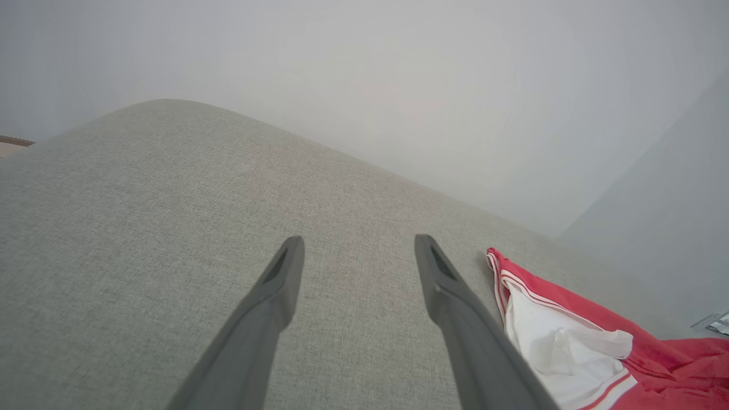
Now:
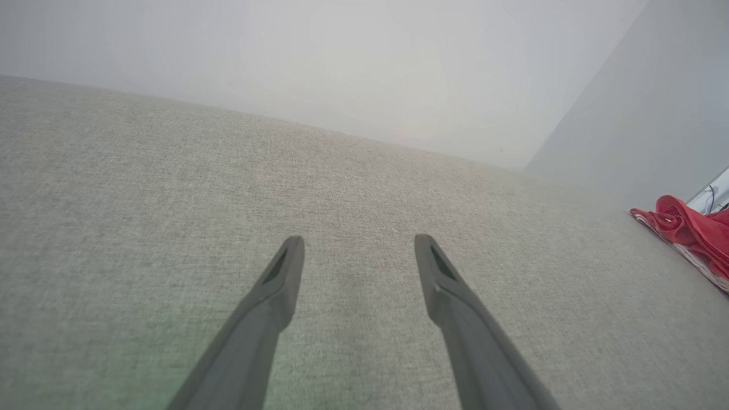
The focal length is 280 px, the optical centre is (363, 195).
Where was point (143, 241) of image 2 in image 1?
[339, 202]
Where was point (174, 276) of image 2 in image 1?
[353, 219]
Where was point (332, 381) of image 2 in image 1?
[414, 273]
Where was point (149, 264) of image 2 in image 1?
[343, 212]
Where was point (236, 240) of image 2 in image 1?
[374, 213]
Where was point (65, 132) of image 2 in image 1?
[293, 147]
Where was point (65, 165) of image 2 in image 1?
[299, 163]
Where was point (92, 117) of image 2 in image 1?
[301, 141]
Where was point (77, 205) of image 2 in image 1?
[310, 181]
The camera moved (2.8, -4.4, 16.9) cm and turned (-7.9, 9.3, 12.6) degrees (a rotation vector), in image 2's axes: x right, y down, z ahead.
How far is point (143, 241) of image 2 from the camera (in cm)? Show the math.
Match in image 1: (339, 202)
Lens distortion: small
With the camera's turn undone = (339, 202) rotated by (7.9, -9.3, -12.6) degrees = (290, 174)
Parallax in x = 290 - 143 = 147 px
Pixels from centre = 290 - 363 = -73 px
Depth = (focal length * move right - pixels from centre * move ahead) / parallax = (280 * 2.8 - (-73) * 16.9) / 147 = (784 - (-1233.7)) / 147 = 2017.7 / 147 = 13.7 cm
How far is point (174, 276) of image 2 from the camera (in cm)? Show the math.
Match in image 1: (353, 219)
Lens distortion: small
With the camera's turn undone = (353, 219) rotated by (7.9, -9.3, -12.6) degrees = (309, 187)
Parallax in x = 309 - 174 = 135 px
Pixels from centre = 309 - 363 = -54 px
Depth = (focal length * move right - pixels from centre * move ahead) / parallax = (280 * 2.8 - (-54) * 16.9) / 135 = (784 - (-912.6)) / 135 = 1696.6 / 135 = 12.6 cm
